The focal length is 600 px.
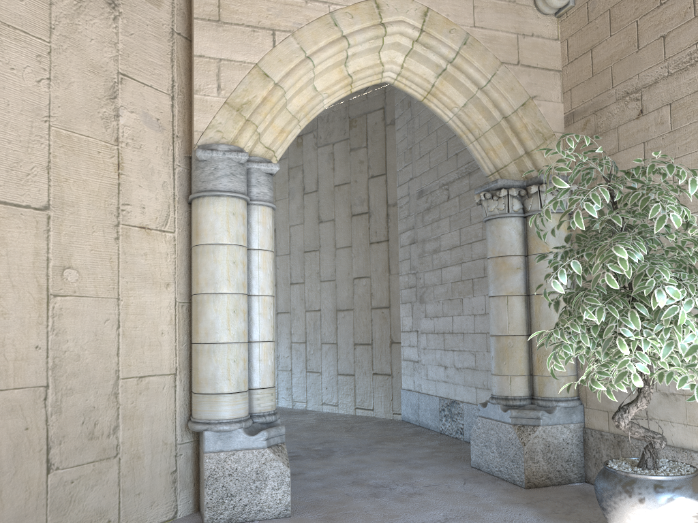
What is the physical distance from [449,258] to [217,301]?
2.57m

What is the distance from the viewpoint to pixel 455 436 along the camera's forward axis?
478 centimetres

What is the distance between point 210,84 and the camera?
2.92 metres

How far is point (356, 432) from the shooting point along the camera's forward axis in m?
5.18

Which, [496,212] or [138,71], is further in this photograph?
[496,212]

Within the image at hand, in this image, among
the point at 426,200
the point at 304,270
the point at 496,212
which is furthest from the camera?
the point at 304,270

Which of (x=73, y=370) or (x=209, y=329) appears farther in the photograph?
(x=209, y=329)

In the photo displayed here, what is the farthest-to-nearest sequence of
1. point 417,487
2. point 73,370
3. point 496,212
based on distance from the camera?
point 496,212, point 417,487, point 73,370

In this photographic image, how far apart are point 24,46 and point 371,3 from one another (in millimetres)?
1748

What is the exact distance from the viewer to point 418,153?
549 cm

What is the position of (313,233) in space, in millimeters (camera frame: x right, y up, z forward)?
(-402, 633, 6779)

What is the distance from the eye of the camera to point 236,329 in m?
2.84

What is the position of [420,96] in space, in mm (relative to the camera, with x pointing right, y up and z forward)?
(417, 1131, 3532)

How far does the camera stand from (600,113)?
10.8 feet

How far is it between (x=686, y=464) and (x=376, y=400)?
3851 millimetres

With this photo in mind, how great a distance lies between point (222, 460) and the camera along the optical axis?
2.76 meters

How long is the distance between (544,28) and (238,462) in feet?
9.78

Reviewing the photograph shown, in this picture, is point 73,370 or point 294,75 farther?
point 294,75

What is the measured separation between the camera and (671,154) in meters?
2.83

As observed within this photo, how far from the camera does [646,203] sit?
2.05m

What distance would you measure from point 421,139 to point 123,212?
337cm

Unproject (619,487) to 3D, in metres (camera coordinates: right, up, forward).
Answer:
(1.00, -0.74, 2.24)

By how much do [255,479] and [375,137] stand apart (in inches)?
167
